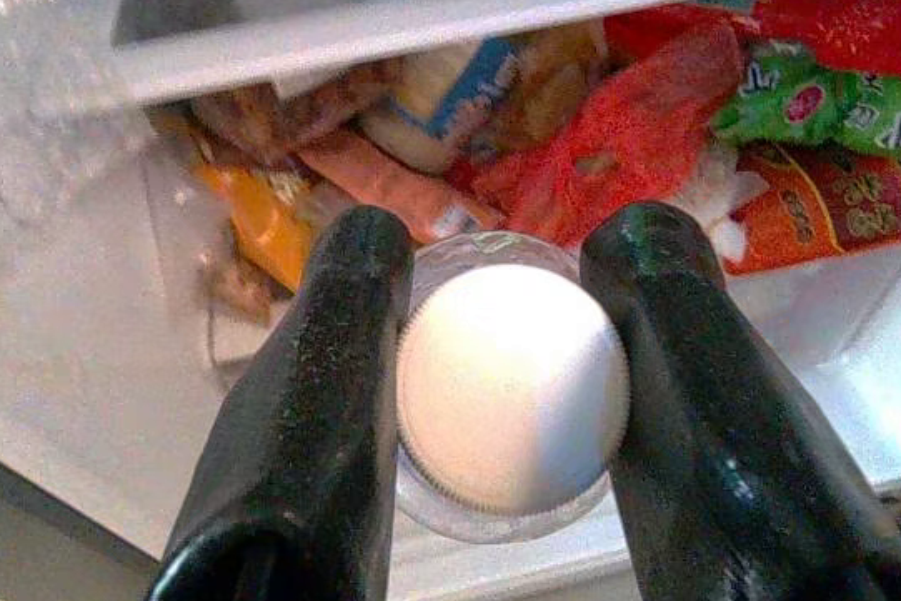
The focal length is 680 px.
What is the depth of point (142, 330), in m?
0.377
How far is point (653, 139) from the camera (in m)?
0.399
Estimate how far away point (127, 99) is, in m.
0.279
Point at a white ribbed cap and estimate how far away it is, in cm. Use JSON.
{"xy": [512, 357], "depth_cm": 7.8}
